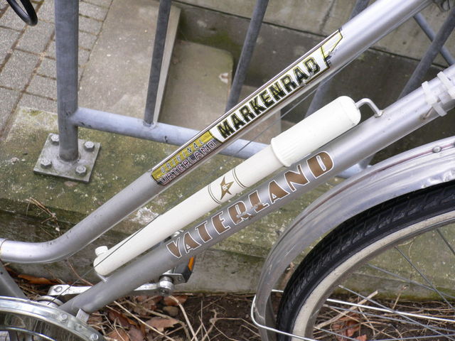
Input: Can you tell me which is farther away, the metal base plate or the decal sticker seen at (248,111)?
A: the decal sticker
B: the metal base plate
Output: B
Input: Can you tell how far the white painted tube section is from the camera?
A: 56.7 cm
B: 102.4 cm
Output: B
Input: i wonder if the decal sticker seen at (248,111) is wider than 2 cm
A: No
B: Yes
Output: B
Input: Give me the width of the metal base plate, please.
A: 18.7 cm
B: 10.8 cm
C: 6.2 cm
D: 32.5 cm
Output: B
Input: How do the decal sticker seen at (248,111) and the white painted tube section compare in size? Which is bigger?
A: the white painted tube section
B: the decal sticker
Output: A
